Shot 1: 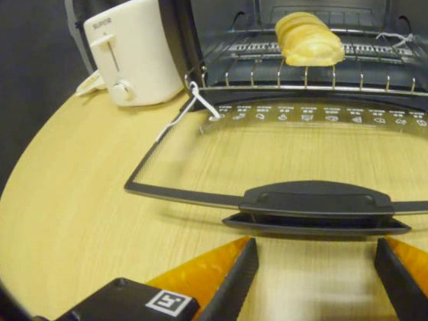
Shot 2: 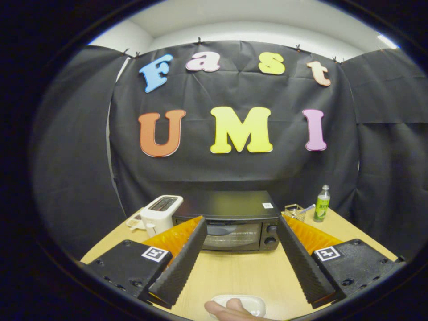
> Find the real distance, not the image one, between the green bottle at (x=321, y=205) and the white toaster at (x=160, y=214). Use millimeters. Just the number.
616
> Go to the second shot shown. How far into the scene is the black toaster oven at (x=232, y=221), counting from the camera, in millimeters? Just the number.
339
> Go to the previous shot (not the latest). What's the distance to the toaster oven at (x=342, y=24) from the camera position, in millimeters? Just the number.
284
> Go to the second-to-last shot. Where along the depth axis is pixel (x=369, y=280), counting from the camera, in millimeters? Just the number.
110
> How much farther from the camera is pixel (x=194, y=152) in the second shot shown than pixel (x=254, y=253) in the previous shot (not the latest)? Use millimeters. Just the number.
630
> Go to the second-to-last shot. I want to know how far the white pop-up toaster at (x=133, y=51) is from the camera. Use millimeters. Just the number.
242
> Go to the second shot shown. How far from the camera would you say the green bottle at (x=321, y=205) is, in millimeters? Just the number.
448
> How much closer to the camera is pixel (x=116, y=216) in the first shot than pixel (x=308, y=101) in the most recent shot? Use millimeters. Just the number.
498
